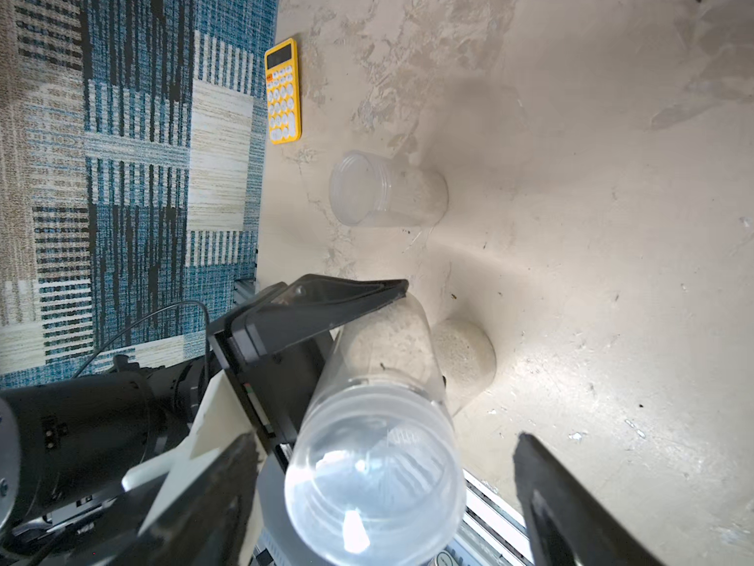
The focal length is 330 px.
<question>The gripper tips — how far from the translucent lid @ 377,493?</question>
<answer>14 millimeters.</answer>
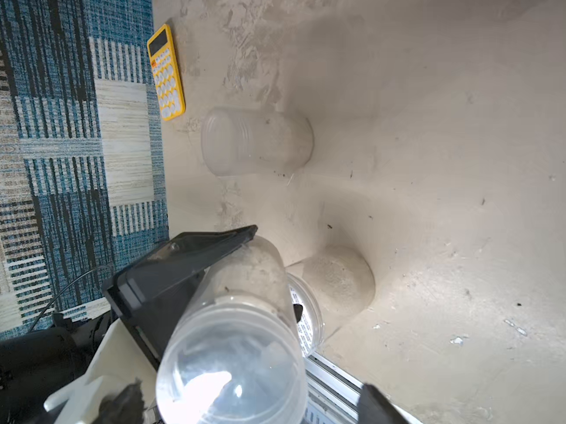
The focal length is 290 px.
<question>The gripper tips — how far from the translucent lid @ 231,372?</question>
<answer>14 millimeters.</answer>
